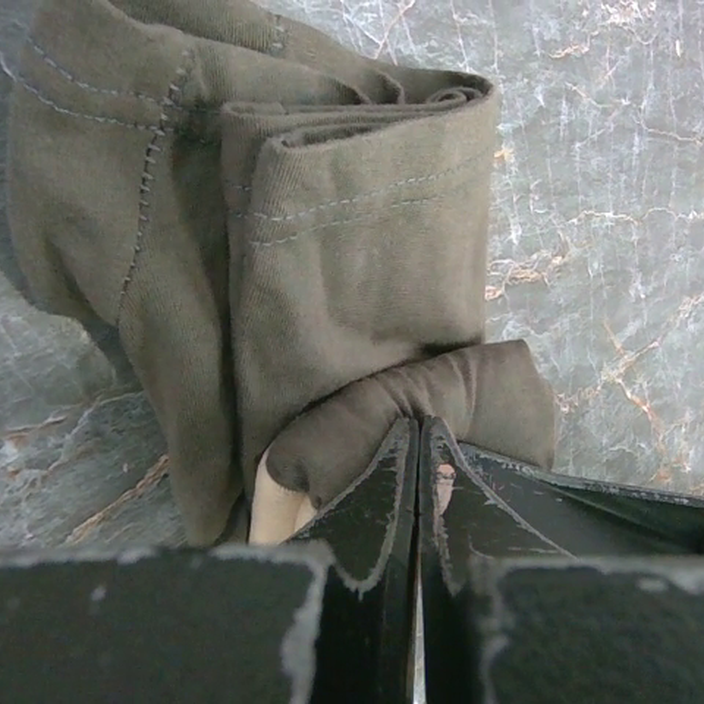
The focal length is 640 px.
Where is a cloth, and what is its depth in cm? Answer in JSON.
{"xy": [250, 169], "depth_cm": 11.6}
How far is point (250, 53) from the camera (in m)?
0.117
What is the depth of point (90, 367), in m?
0.117
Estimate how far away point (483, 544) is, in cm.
7.9
